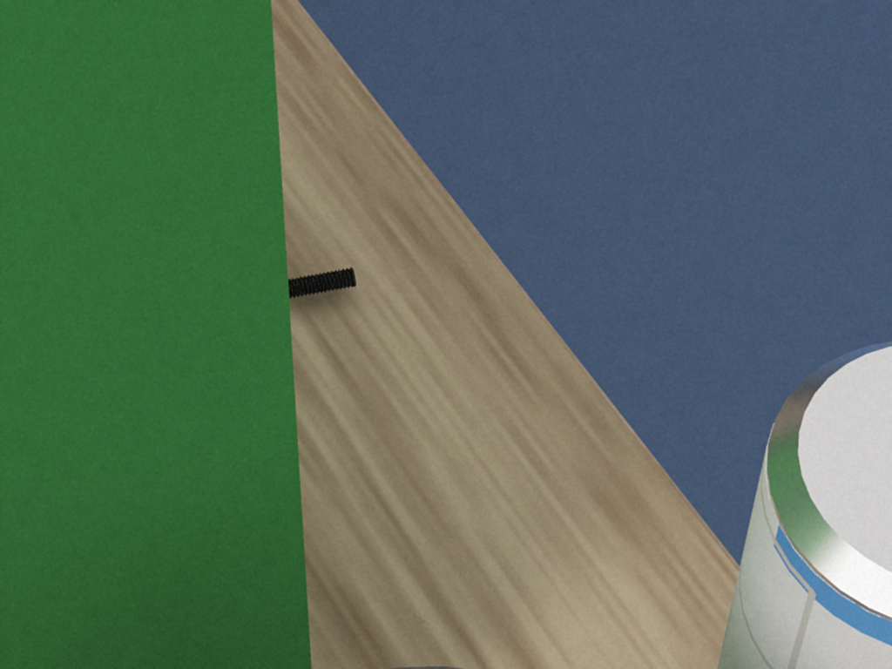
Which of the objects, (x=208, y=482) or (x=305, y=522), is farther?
(x=305, y=522)

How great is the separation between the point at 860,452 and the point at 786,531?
0.053 feet

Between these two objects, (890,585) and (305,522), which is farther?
(305,522)

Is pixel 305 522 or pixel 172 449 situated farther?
pixel 305 522

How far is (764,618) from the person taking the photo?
0.315 meters

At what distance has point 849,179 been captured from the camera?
1.518 m

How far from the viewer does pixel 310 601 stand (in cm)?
44.1

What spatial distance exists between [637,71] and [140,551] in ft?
4.334

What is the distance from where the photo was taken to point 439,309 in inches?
19.48

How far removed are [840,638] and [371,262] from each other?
0.745 feet

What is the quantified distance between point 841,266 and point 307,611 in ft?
3.837

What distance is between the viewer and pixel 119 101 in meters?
0.238

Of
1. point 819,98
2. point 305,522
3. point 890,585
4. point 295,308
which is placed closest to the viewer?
point 890,585

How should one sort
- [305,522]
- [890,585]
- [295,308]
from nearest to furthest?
[890,585], [305,522], [295,308]

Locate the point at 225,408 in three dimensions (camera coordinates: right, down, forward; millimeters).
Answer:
(-30, 10, 288)

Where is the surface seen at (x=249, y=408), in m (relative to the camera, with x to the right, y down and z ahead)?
(-0.027, 0.010, 0.290)

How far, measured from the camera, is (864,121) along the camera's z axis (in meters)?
1.557

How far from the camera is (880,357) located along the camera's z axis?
31.3 centimetres

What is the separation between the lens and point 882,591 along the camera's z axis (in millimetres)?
288

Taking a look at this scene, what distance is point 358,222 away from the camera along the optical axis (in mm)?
512

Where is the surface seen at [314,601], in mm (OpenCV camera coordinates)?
(-28, 56, 441)

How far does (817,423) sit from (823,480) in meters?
0.010

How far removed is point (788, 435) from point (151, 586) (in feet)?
0.316
